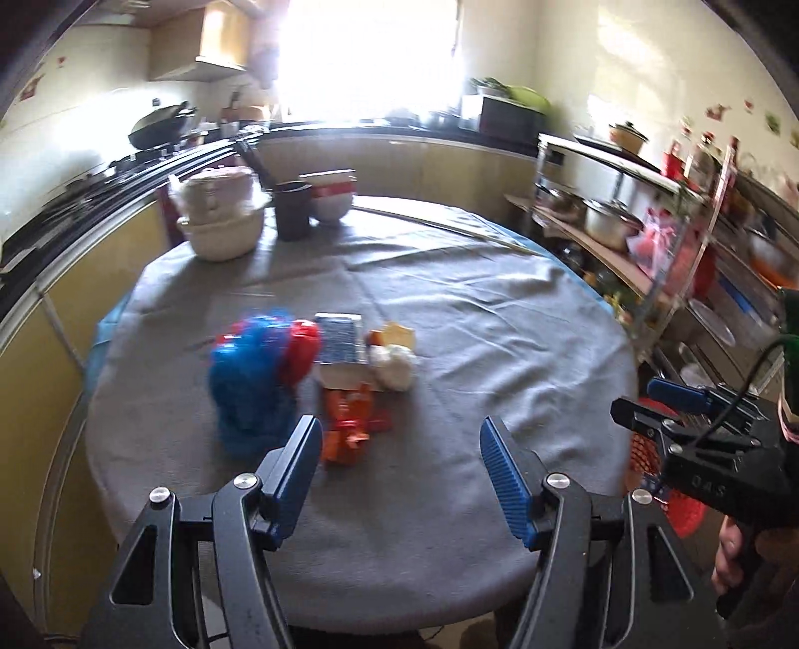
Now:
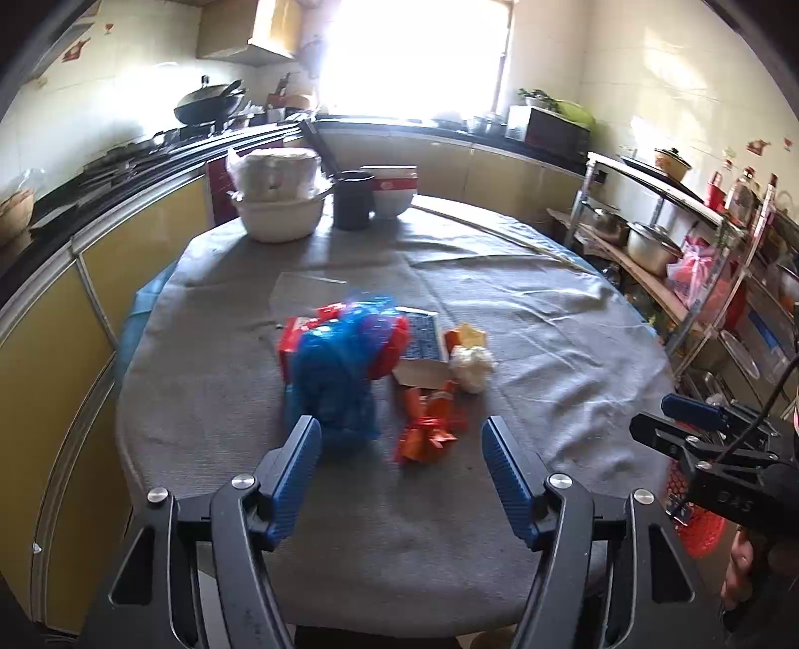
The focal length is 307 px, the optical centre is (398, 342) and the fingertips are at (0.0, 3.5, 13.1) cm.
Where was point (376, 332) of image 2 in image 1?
[273, 343]
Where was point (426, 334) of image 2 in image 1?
[345, 337]
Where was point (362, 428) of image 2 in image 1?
[279, 433]
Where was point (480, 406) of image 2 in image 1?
[408, 403]
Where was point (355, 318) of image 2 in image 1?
[254, 332]
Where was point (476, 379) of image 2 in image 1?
[398, 377]
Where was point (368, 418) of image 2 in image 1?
[286, 423]
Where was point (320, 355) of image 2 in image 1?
[225, 370]
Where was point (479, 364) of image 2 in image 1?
[398, 362]
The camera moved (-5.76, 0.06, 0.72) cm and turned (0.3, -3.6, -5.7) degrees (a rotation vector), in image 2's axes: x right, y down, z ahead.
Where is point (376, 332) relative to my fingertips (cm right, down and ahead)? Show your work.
Match in image 1: (273, 343)
Lens distortion: too large to triangulate
Depth by eye ≈ 19.2 cm
Right of the camera = (x - centre x) * depth / focal length = (376 - 398) * 19.2 / 307 = -1.4 cm
Down from the camera = (y - centre y) * depth / focal length = (332 - 342) * 19.2 / 307 = -0.6 cm
From the fingertips = (right, down, depth) - fingertips = (-1.4, -0.6, 19.2) - (0.0, 3.5, 13.1) = (-1.4, -4.1, 6.1) cm
Would closing now pinch that exact spot? no
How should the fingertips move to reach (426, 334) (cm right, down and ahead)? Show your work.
Match in image 1: (345, 337)
Lens distortion: small
With the camera's turn undone = (345, 337) rotated by (-0.3, 3.6, 5.7) degrees = (365, 334)
Disparity in x = 365 - 426 = -61 px
Pixels from centre = 365 - 398 = -33 px
Depth = (focal length * move right - pixels from centre * move ahead) / disparity = (307 * (-5.76) - (-33) * 0.72) / (-61) = (-1768.32 - (-23.76)) / (-61) = -1744.56 / (-61) = 28.6 cm
Right of the camera = (x - centre x) * depth / focal length = (426 - 398) * 28.6 / 307 = 2.6 cm
Down from the camera = (y - centre y) * depth / focal length = (334 - 342) * 28.6 / 307 = -0.7 cm
From the fingertips = (right, down, depth) - fingertips = (2.6, -0.7, 28.6) - (0.0, 3.5, 13.1) = (2.6, -4.2, 15.5) cm
Would closing now pinch that exact spot? no
